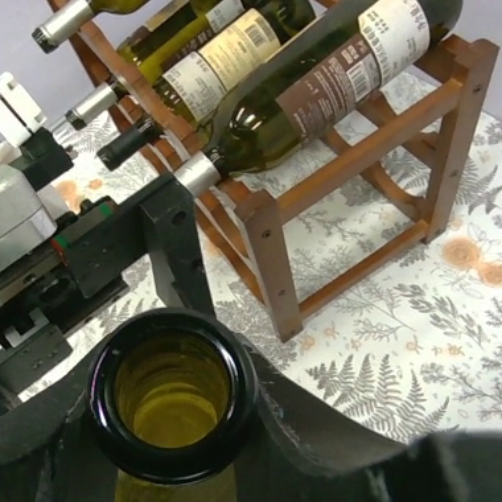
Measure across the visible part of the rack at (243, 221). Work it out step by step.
Physical size ≈ 30.6 cm
Opposite edges: (238, 272), (483, 103)
Size in the image = √((483 - 238)² + (272 - 103)²) = 298 px
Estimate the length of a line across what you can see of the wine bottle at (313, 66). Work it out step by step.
Physical size ≈ 6.9 cm
Opposite edges: (293, 40), (349, 112)
Size in the image = √((349 - 293)² + (112 - 40)²) = 91 px
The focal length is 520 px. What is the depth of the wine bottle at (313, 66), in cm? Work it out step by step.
Depth = focal length × physical size / size in the image = 520 × 6.9 / 91 = 39.4 cm
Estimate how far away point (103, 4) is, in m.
0.568
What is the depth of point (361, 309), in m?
0.595
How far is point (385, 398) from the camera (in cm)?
54.6
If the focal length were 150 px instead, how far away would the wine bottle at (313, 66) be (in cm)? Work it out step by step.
Depth = focal length × physical size / size in the image = 150 × 6.9 / 91 = 11.4 cm
